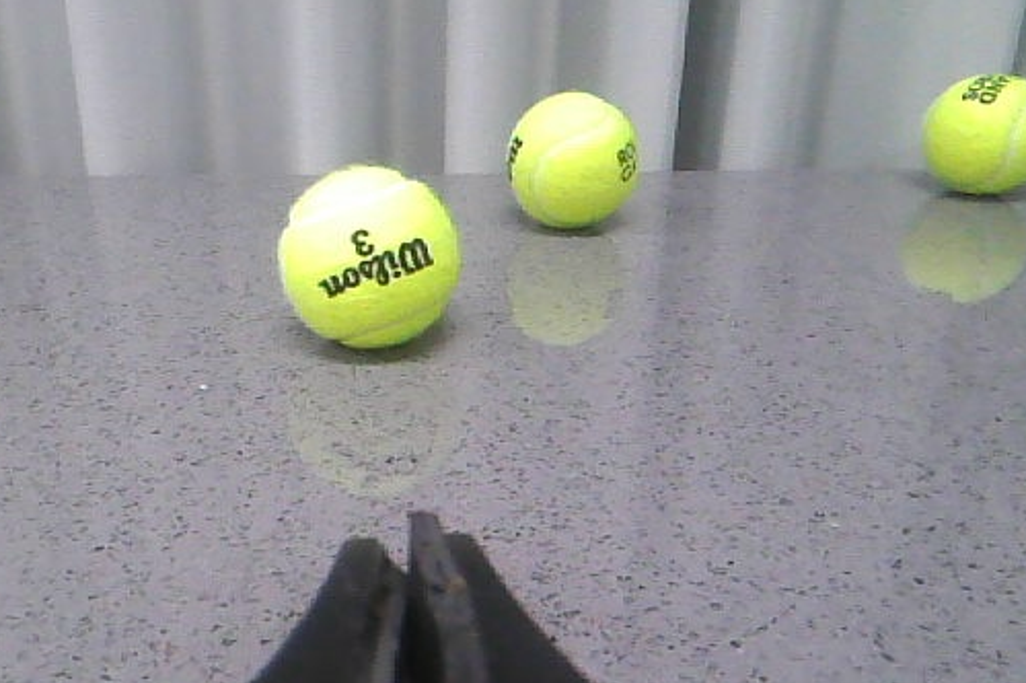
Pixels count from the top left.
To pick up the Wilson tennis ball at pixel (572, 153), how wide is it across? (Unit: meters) 0.07
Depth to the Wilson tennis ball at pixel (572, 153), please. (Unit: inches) 20
